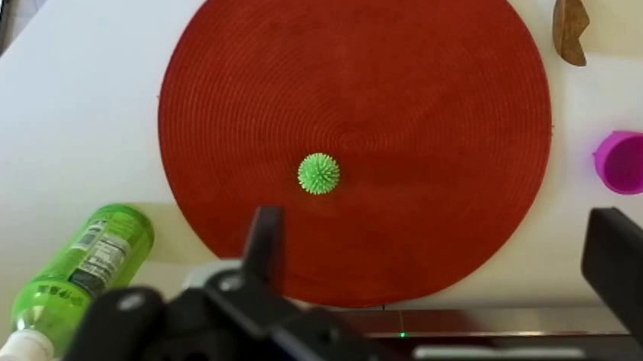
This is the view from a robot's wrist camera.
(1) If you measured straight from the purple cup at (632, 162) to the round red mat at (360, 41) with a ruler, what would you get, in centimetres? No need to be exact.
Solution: about 28 cm
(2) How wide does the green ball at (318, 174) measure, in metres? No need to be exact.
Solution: about 0.04 m
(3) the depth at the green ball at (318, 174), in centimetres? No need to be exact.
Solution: about 51 cm
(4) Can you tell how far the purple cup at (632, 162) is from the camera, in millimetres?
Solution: about 525 mm
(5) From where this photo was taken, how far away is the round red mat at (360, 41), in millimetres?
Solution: about 509 mm
